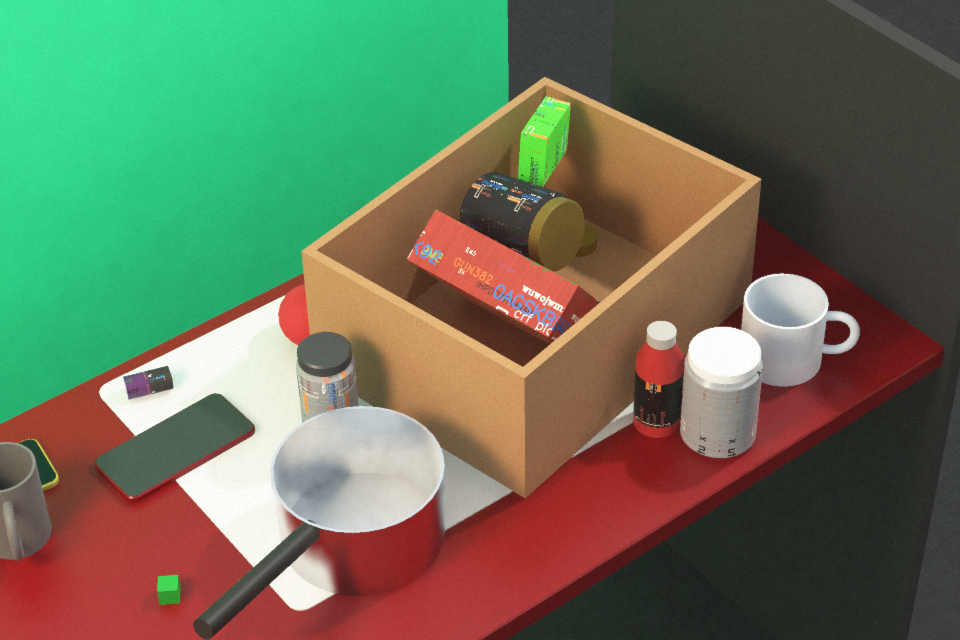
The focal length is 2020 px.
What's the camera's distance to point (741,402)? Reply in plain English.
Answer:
Around 205 centimeters.
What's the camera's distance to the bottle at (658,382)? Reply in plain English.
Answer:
Around 207 centimeters.
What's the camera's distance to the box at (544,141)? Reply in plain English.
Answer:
Around 221 centimeters.
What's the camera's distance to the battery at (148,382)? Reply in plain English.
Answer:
Around 217 centimeters.
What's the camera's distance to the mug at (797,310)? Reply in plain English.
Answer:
Around 222 centimeters.
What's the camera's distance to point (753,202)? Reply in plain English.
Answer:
Around 218 centimeters.
